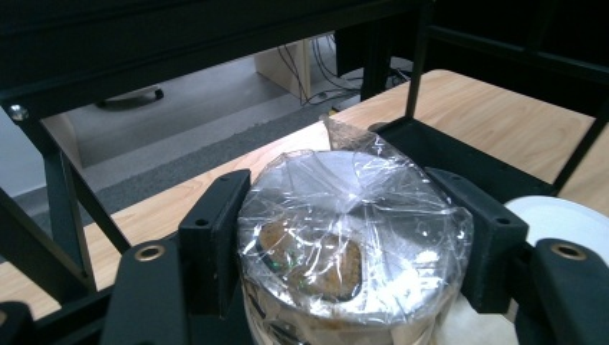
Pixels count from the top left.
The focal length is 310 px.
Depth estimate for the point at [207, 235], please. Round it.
7 cm
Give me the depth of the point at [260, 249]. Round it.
7 cm
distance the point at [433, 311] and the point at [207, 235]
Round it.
5 cm
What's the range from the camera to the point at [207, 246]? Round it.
7 cm
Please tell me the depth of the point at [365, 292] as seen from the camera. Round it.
7 cm
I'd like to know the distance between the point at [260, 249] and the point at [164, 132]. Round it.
186 cm
